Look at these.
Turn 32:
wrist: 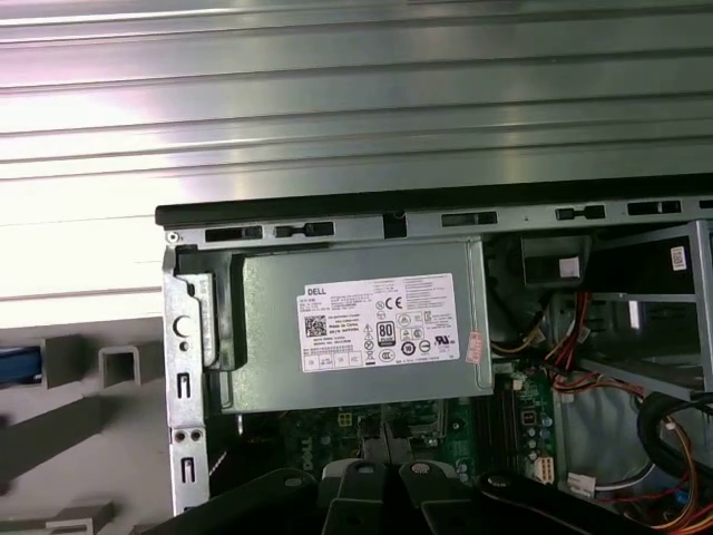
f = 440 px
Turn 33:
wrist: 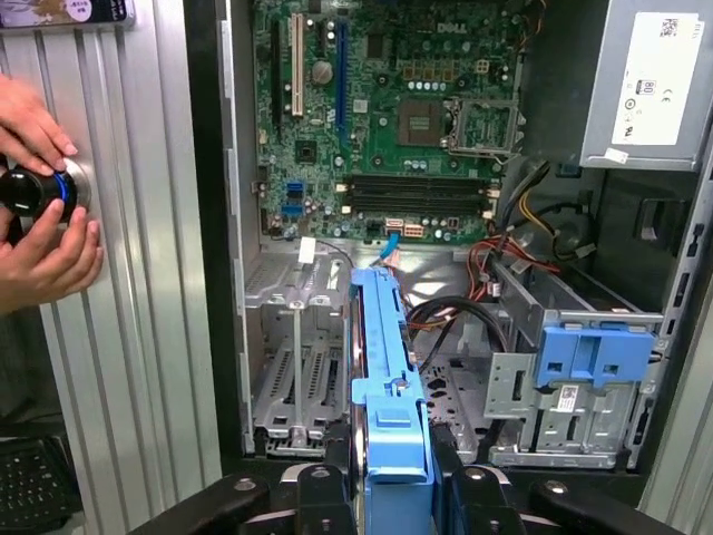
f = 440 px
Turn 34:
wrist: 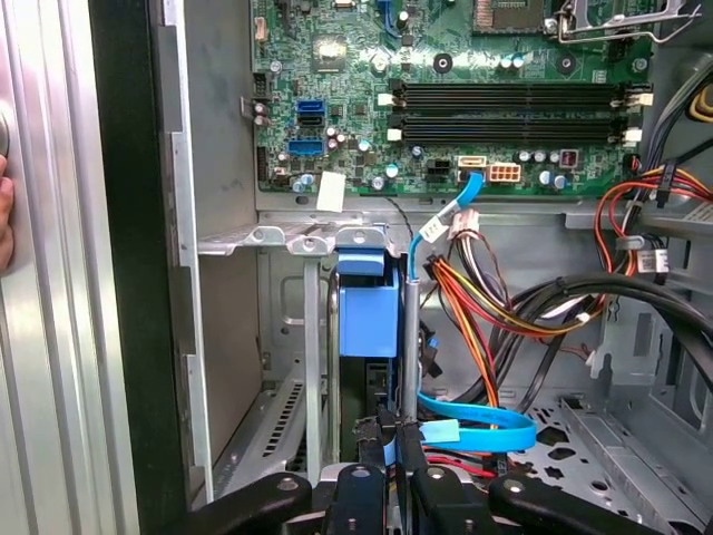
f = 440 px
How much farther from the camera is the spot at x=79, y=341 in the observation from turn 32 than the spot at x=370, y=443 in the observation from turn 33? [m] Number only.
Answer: 0.230
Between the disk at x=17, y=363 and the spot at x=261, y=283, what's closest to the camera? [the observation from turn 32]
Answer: spot at x=261, y=283
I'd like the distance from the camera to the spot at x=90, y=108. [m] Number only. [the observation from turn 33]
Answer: 0.450
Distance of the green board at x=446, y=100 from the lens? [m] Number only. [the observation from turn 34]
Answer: 0.276
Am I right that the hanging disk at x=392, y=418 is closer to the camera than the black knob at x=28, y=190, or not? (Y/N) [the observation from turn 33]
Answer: Y
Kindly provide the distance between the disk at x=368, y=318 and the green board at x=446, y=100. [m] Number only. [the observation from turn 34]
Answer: 0.176
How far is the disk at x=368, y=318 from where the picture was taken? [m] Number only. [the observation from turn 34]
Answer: 0.163
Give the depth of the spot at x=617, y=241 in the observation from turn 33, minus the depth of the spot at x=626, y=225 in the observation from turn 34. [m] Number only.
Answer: 0.141
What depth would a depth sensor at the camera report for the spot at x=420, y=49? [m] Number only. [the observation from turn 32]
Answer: 0.385
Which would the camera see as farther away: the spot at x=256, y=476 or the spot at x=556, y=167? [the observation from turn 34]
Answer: spot at x=556, y=167
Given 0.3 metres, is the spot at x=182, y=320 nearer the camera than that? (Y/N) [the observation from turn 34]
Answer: Y
